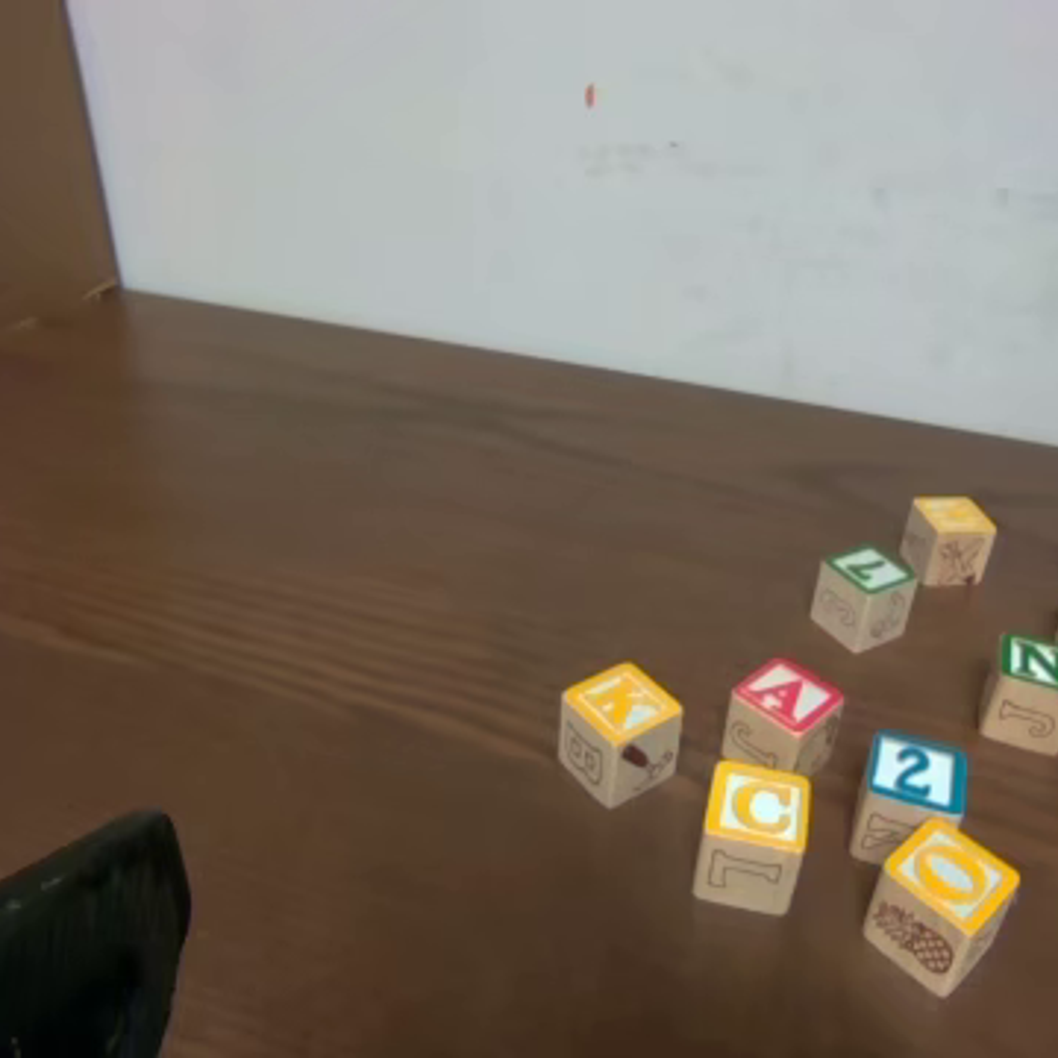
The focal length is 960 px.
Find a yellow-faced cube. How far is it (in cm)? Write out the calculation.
Position in the image: (947, 542)
Edges: (903, 542), (994, 542)
Size in the image = 994 − 903 = 91 px
Real size ≈ 4.1 cm
Depth = focal length × real size / size in the image = 960 × 4.1 / 91 = 43.3 cm
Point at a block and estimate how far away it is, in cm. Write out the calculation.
Position in the image: (947, 883)
Edges: (896, 965), (976, 845)
Size in the image = √((976 − 896)² + (965 − 845)²) = 144 px
Real size ≈ 4.1 cm
Depth = focal length × real size / size in the image = 960 × 4.1 / 144 = 27.3 cm
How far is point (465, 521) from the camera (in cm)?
46.3
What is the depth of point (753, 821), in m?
0.28
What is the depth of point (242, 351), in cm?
62.0
